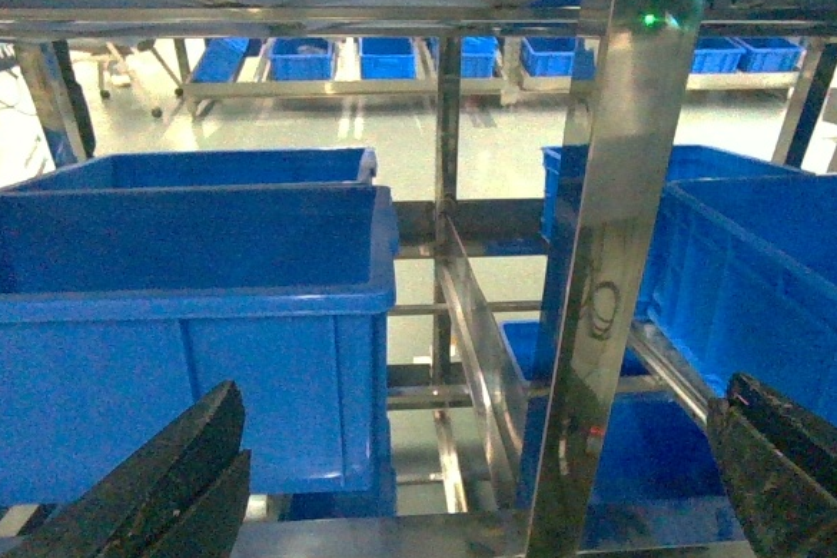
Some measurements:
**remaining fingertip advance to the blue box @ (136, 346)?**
22.5 centimetres

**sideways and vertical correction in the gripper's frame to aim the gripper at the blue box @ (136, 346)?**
left by 20.5 centimetres, then down by 17.5 centimetres

